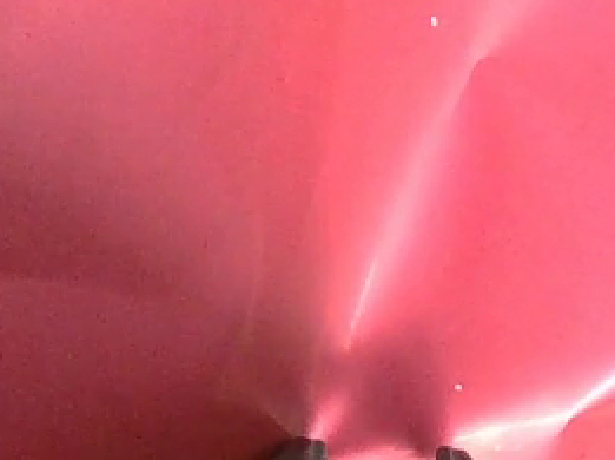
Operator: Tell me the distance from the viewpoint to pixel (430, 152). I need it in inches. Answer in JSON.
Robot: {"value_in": 5.6}
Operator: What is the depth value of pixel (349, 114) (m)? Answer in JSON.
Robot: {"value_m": 0.130}
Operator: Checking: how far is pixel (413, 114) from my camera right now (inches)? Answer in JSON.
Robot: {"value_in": 5.4}
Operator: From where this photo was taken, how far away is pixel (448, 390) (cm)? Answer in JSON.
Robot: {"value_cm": 15.6}
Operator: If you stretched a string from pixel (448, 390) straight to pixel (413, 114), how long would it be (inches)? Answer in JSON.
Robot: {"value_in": 1.9}
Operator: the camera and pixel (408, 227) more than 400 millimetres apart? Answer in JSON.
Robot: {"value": false}
